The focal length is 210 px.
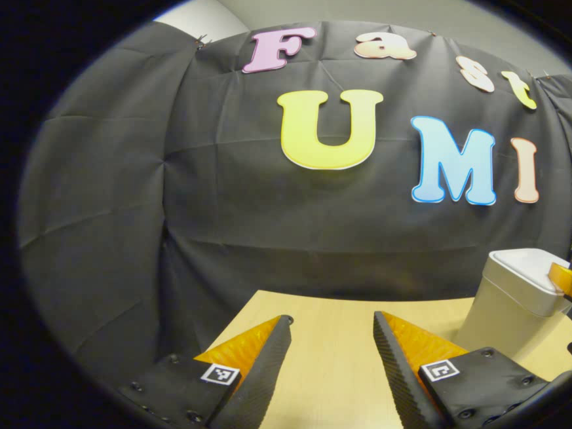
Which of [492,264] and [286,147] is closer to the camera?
[492,264]

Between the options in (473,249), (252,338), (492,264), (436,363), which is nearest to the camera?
(436,363)

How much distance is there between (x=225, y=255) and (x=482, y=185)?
1.008 m

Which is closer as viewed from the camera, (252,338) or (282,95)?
(252,338)

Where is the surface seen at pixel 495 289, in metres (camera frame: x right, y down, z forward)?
(0.379, 0.156, 0.212)

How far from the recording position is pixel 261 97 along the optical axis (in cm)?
66.4

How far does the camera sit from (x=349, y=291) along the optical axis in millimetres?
662

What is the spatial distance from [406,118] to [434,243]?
1.628ft

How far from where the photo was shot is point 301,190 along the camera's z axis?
662 mm

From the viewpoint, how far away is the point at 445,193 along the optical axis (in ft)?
1.773

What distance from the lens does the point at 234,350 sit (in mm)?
88

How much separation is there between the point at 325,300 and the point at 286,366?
316mm

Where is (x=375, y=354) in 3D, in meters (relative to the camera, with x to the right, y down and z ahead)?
(0.200, 0.385, 0.365)

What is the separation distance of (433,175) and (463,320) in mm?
547

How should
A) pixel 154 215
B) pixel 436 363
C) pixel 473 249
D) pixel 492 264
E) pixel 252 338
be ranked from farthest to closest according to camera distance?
pixel 154 215
pixel 473 249
pixel 492 264
pixel 252 338
pixel 436 363

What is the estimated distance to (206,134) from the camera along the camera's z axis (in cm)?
72.9

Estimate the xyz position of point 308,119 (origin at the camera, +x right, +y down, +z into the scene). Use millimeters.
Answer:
(60, -358, 627)

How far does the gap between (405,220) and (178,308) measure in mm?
1115

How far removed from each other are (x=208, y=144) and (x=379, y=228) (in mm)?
710

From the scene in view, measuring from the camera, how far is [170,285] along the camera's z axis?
85.7 cm

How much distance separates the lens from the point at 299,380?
0.314 m

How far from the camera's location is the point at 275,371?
0.289 ft

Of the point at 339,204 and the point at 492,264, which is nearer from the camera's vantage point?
the point at 492,264
